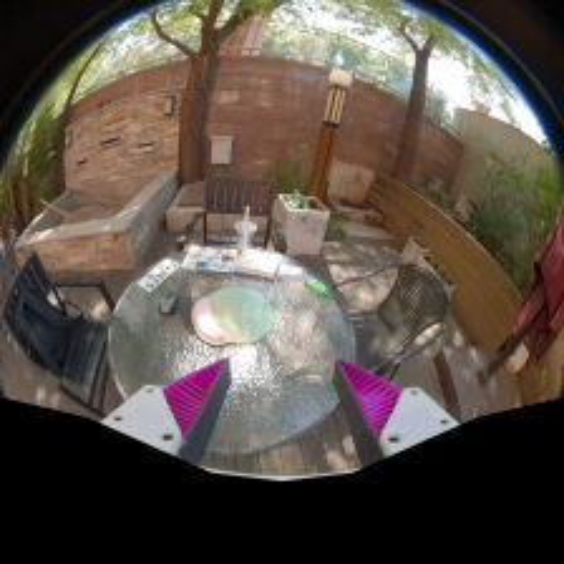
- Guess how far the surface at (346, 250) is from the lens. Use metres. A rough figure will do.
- Depth: 2.55 m.
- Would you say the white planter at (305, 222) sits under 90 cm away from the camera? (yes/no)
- no
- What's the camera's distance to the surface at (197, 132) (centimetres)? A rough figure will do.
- Looks like 251 cm.
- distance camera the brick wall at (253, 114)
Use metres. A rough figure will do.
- I'd say 2.62 m.
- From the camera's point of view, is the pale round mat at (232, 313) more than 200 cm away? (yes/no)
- no
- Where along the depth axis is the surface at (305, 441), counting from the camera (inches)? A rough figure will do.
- Around 38 in.
